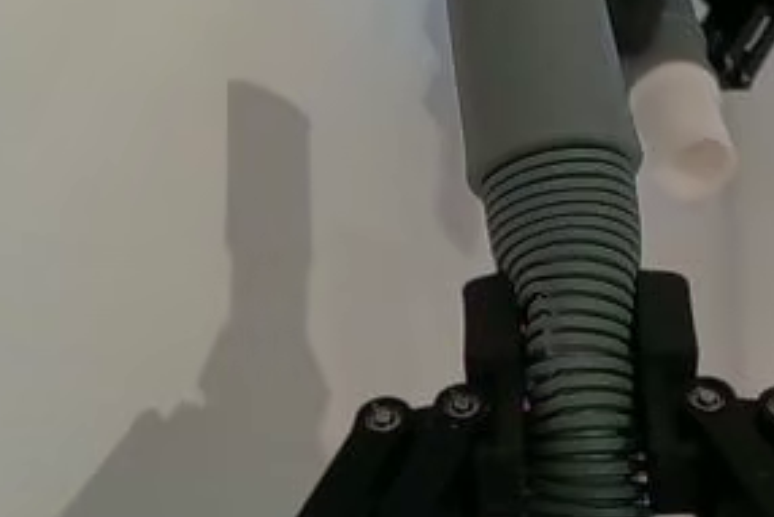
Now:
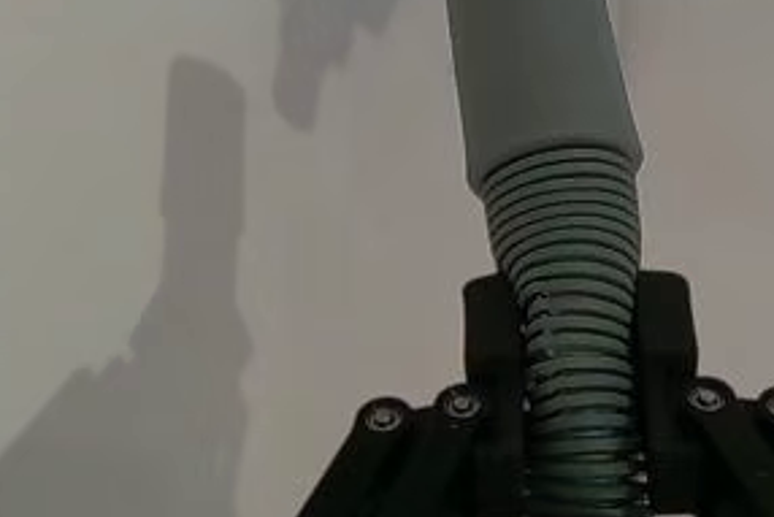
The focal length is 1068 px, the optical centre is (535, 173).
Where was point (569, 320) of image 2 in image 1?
moved
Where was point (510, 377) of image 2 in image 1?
on the gripper
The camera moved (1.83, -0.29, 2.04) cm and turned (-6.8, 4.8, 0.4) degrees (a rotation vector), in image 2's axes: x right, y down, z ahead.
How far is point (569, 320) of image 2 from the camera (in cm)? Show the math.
Same point in image 1: it moved, so can't triangulate
Depth ~ 16.2 cm
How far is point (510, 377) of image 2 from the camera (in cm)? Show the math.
Same point in image 1: it moves with the camera, so can't triangulate
Depth ~ 15.7 cm
